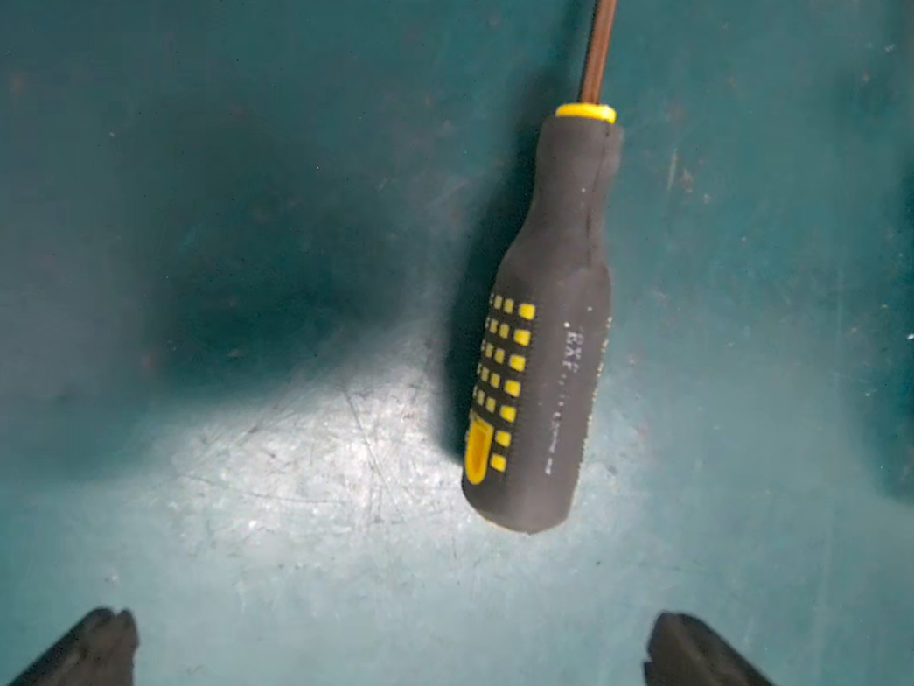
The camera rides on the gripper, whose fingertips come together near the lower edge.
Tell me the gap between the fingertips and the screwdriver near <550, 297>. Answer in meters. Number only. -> 0.073
